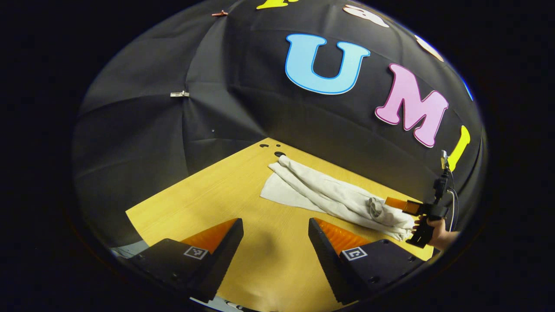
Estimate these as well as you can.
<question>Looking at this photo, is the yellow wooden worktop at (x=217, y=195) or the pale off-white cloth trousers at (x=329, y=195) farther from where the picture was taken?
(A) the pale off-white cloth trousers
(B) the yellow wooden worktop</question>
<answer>(A)</answer>
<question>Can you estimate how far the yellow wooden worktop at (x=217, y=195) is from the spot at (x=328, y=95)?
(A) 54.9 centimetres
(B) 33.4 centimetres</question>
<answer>(A)</answer>
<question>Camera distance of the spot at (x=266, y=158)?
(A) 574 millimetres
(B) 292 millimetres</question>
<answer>(A)</answer>
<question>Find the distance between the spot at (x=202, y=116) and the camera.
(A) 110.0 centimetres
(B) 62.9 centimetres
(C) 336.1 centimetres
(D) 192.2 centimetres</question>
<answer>(B)</answer>
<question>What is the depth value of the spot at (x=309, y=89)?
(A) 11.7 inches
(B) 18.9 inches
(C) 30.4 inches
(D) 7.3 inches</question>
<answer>(B)</answer>
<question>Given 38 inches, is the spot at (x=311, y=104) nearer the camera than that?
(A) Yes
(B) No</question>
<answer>(A)</answer>
